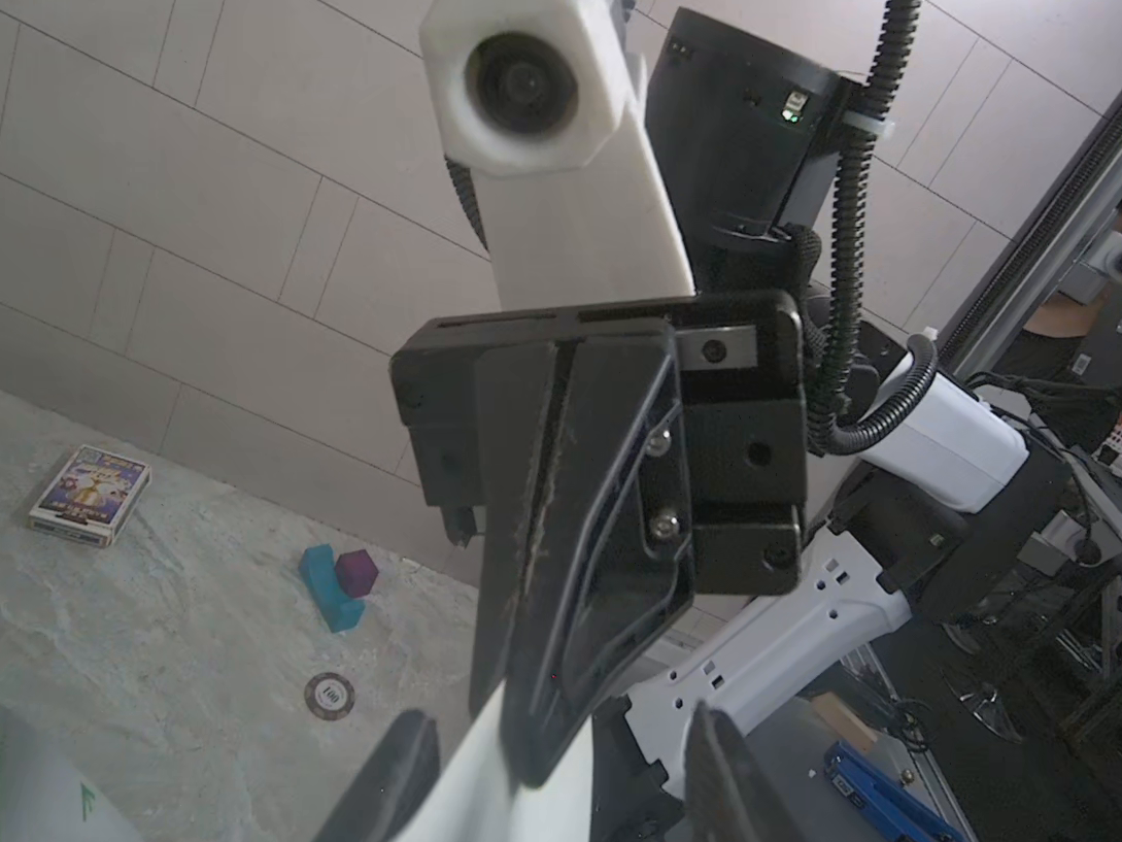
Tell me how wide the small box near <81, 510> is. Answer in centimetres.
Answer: To grasp the small box near <81, 510>, the gripper must open about 6.7 centimetres.
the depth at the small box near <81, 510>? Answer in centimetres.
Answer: From where the picture was taken, the small box near <81, 510> is about 56.4 centimetres away.
